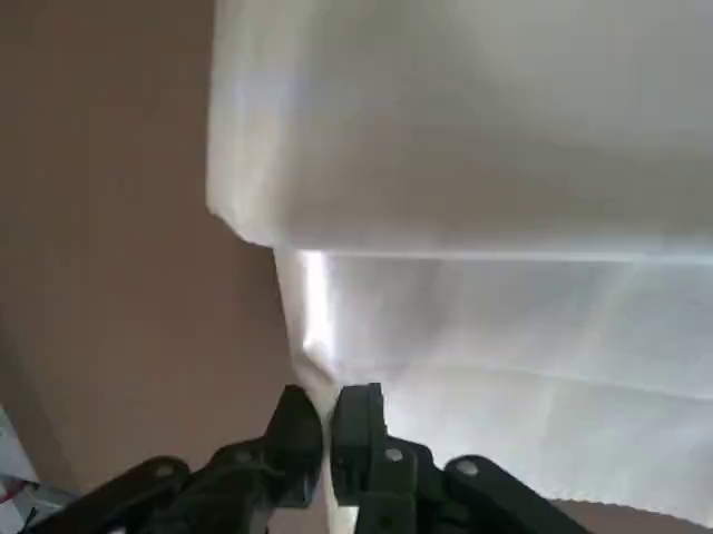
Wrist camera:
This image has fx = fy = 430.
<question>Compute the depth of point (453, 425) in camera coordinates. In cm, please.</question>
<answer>The estimated depth of point (453, 425) from the camera is 18.9 cm.</answer>
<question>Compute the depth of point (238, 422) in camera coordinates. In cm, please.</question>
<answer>The estimated depth of point (238, 422) from the camera is 23.4 cm.</answer>
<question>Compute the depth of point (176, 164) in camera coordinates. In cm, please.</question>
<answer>The estimated depth of point (176, 164) from the camera is 15.1 cm.</answer>
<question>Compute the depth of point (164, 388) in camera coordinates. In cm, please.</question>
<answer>The estimated depth of point (164, 388) from the camera is 22.9 cm.</answer>
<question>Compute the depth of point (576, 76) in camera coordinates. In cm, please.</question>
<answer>The estimated depth of point (576, 76) from the camera is 12.3 cm.</answer>
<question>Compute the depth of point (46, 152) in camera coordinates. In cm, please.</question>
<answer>The estimated depth of point (46, 152) from the camera is 15.8 cm.</answer>
